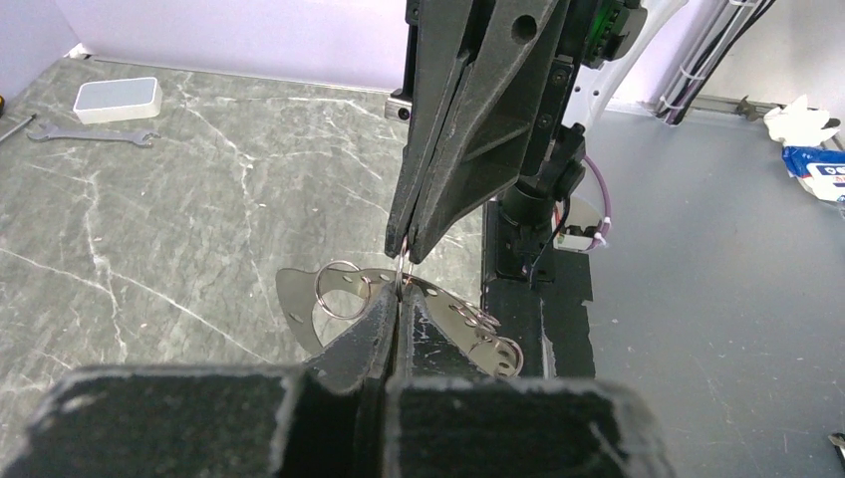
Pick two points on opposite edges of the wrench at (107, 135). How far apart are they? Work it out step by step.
Real size ≈ 15.1 cm
Endpoints: (37, 132), (148, 137)
Size in pixels = √((148 - 37)² + (137 - 132)²) = 111 px
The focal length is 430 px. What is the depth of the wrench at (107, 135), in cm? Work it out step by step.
Depth = focal length × real size / size in pixels = 430 × 15.1 / 111 = 58.5 cm
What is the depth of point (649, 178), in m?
0.61
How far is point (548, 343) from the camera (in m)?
0.45
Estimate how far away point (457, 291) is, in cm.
48.5
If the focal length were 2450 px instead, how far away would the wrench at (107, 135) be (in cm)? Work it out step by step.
Depth = focal length × real size / size in pixels = 2450 × 15.1 / 111 = 333.3 cm
